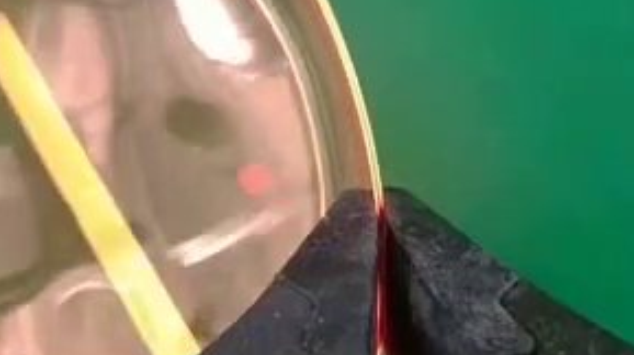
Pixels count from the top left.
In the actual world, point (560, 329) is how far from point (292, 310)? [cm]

Around 2.5 centimeters.

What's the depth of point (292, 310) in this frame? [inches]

It's about 2.8 inches away.

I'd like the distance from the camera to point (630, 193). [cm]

That's 15.9 centimeters.

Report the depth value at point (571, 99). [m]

The camera is 0.166 meters from point (571, 99).

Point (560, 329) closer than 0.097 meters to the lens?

yes

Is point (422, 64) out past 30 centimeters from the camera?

no

